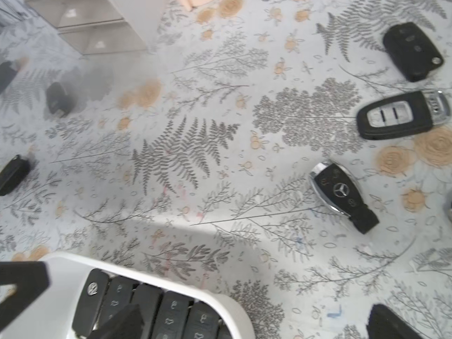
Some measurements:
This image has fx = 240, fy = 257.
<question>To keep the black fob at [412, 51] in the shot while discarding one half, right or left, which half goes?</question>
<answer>Left</answer>
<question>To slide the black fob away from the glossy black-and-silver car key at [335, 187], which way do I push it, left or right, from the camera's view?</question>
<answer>Right</answer>
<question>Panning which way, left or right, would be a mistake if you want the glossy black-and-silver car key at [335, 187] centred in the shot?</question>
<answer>Left</answer>
